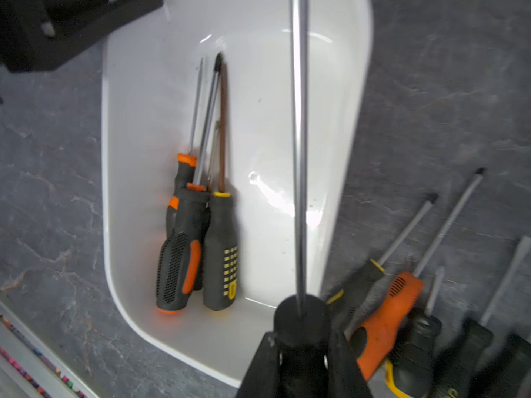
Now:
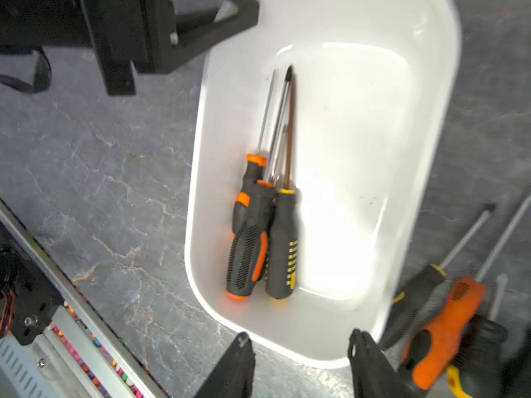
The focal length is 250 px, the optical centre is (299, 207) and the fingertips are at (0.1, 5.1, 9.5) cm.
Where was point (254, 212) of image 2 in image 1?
[182, 220]
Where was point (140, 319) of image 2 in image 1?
[79, 326]
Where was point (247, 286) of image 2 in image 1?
[178, 300]
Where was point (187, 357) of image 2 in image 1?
[131, 361]
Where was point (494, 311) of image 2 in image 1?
[431, 305]
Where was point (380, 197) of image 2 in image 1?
[319, 199]
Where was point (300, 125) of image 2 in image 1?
[233, 120]
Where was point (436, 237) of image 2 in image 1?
[378, 229]
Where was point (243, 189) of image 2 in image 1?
[175, 192]
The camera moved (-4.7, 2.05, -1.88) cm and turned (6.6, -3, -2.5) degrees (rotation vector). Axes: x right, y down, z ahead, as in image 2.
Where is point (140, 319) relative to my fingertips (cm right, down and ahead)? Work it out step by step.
Same point in image 1: (79, 326)
Lens distortion: small
With the camera's turn undone = (79, 326) rotated by (-6.6, 3, 2.5) degrees = (83, 347)
Disparity in x = 83 - 140 = -57 px
Pixels from centre = 83 - 299 = -216 px
Depth = (focal length * move right - pixels from centre * move ahead) / disparity = (250 * (-4.7) - (-216) * (-1.88)) / (-57) = (-1175 - 406.08) / (-57) = -1581.08 / (-57) = 27.7 cm
Right of the camera ≈ -17.7 cm
Down from the camera ≈ 11.6 cm
From the fingertips = (right, down, depth) - fingertips = (-17.7, 11.6, 27.7) - (0.1, 5.1, 9.5) = (-17.8, 6.5, 18.2) cm
Between the fingers? no
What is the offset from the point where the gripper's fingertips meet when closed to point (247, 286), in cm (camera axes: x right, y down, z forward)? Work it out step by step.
Same point in image 1: (178, 300)
Lens distortion: small
With the camera's turn undone = (178, 300) rotated by (-6.6, 3, 2.5) degrees = (184, 326)
Disparity in x = 184 - 247 = -63 px
Pixels from centre = 184 - 299 = -115 px
Depth = (focal length * move right - pixels from centre * move ahead) / disparity = (250 * (-4.7) - (-115) * (-1.88)) / (-63) = (-1175 - 216.2) / (-63) = -1391.2 / (-63) = 22.1 cm
Right of the camera ≈ -4.6 cm
Down from the camera ≈ 6.6 cm
From the fingertips = (right, down, depth) - fingertips = (-4.6, 6.6, 22.1) - (0.1, 5.1, 9.5) = (-4.7, 1.5, 12.6) cm
Between the fingers? no
